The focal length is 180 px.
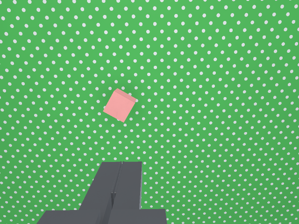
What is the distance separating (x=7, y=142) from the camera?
32.2 centimetres

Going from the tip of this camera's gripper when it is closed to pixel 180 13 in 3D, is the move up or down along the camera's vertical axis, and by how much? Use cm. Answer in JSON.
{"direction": "up", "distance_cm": 19.3}

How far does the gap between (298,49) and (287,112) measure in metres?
0.11

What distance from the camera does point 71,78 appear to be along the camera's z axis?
0.975ft

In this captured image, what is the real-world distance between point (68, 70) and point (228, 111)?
28.3 centimetres

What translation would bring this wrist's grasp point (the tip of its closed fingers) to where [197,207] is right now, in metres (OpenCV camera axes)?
(0.117, 0.156, 0.245)

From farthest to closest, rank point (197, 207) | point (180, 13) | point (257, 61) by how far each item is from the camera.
point (197, 207)
point (257, 61)
point (180, 13)

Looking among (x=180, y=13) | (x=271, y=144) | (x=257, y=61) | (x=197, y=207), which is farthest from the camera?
(x=197, y=207)

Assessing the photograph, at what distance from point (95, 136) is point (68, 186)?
12.1 cm

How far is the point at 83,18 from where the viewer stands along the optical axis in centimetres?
27.5

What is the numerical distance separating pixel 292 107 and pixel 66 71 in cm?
39.8

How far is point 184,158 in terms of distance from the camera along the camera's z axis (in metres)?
0.34

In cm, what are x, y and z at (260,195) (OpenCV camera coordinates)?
(22.6, 17.1, 36.5)

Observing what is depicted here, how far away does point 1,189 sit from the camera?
34.6 cm

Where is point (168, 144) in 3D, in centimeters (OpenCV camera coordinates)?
(3.5, 6.1, 33.1)

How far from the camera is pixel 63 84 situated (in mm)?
299

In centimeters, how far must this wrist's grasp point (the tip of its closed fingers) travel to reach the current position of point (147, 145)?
21.0

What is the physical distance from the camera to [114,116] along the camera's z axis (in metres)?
0.28

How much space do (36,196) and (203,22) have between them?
1.447 feet

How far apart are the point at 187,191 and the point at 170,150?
0.10m

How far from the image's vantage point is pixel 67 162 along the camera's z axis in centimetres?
33.5

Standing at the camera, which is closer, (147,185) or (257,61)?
(257,61)

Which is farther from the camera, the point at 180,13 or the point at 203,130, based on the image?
the point at 203,130

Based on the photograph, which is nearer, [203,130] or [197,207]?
[203,130]

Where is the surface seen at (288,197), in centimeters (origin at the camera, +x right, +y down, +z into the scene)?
(28.6, 17.6, 36.7)

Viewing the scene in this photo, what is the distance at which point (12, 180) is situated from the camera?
1.122ft
